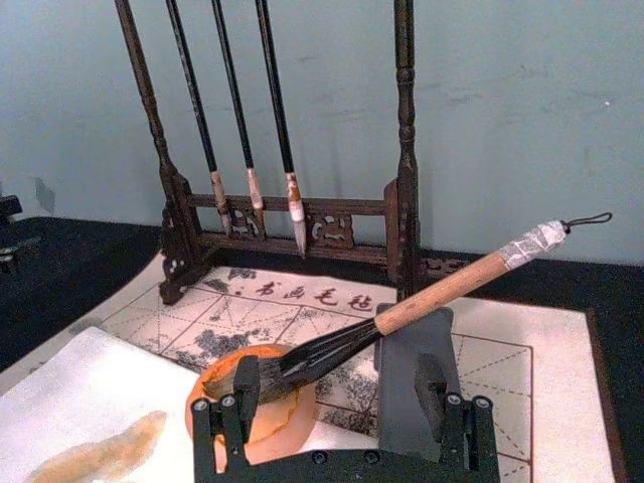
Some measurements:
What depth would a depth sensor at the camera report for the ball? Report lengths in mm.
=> This image doesn't seem to have a ball in it.
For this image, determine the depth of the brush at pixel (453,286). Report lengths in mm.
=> Roughly 224 millimetres.
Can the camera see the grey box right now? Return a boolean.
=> True
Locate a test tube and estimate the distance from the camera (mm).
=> The camera can't see the test tube from here.
